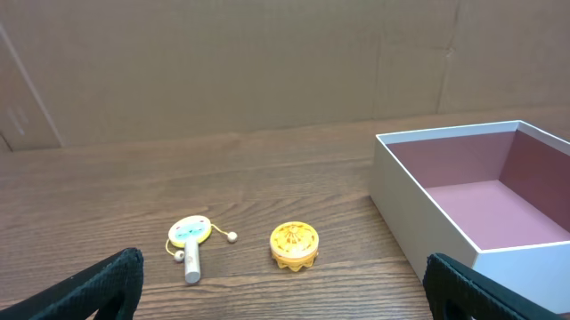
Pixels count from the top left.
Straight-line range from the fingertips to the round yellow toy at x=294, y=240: 21.5 cm.
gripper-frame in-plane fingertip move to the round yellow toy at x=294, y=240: Right 1.0 cm, then down 13.7 cm.
